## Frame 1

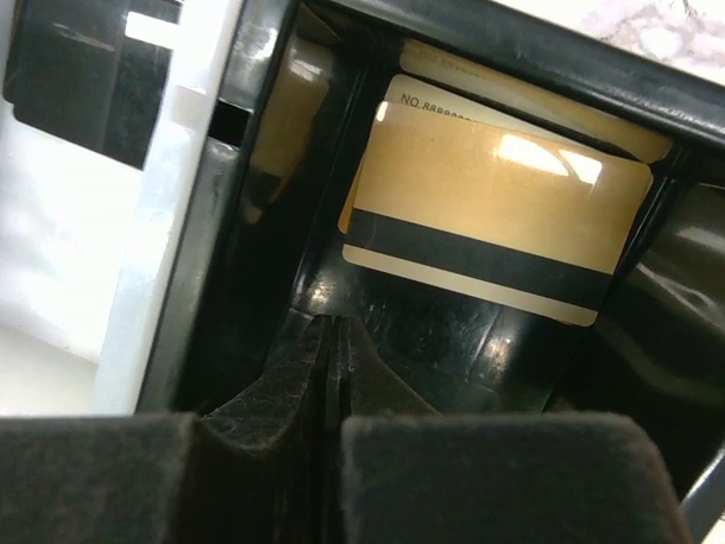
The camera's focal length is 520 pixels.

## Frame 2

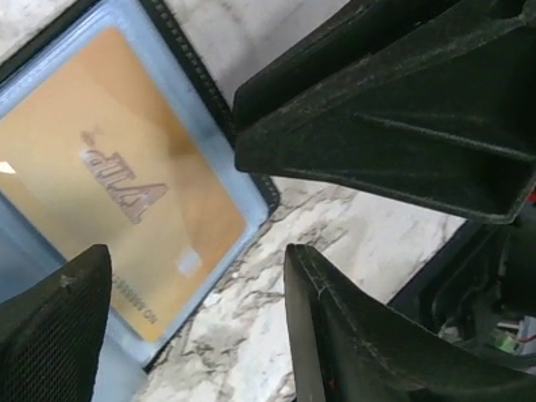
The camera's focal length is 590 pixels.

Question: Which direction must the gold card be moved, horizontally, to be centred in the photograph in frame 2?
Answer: right

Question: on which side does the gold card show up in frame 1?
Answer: right

